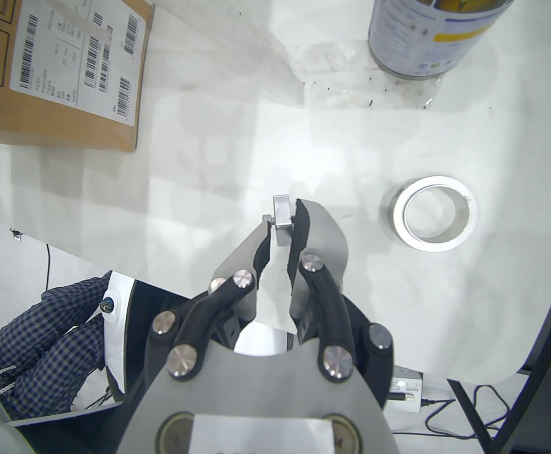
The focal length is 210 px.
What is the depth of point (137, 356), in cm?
58.0
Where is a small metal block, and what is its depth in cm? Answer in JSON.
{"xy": [281, 206], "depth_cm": 12.6}
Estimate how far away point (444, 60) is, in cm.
10.5
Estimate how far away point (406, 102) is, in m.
0.132
